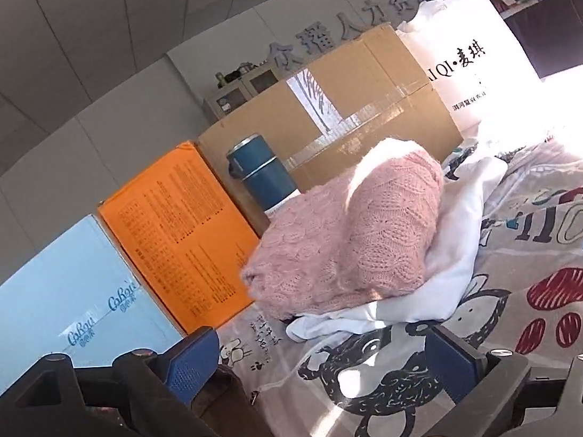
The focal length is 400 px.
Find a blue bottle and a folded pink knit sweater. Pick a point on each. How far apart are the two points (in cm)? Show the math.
Blue bottle: pixel (261, 172), depth: about 57.2 cm
Folded pink knit sweater: pixel (353, 234), depth: about 30.4 cm
Difference in the image plane: about 14.4 cm
Depth difference = 57.2 - 30.4 = 26.8 cm
Distance = sqrt(difference in the image plane^2 + depth difference^2) = sqrt(14.4^2 + 26.8^2) = 30.4 cm
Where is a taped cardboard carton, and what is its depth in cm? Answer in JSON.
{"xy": [348, 99], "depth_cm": 65.3}
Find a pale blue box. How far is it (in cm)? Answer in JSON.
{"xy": [39, 324], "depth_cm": 47.5}
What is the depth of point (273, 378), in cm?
34.2
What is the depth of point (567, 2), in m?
1.251
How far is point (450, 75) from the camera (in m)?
0.688
